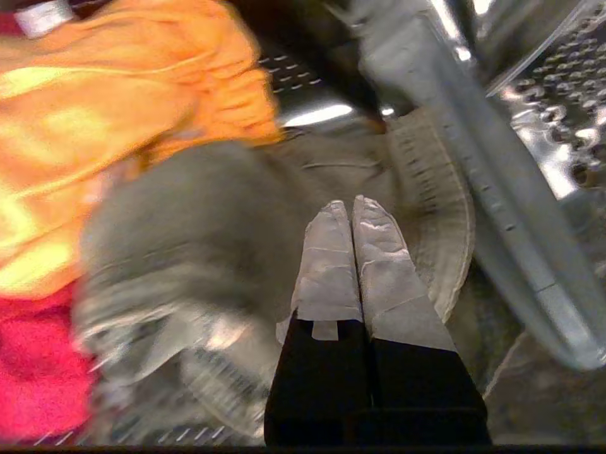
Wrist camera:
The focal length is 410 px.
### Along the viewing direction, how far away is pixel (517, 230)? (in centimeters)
Somewhere near 23.6 cm.

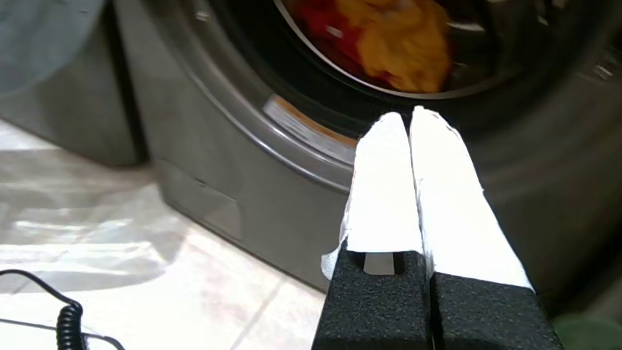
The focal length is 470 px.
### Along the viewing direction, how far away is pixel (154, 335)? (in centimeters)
Somewhere near 77.2 cm.

